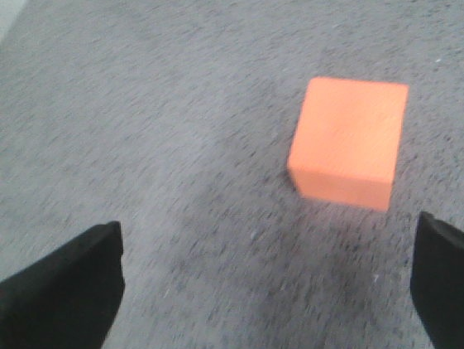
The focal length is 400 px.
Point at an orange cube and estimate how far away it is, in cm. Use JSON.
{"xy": [342, 159], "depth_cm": 23.0}
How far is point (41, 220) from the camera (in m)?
0.336
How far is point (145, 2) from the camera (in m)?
0.406
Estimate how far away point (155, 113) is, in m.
0.352
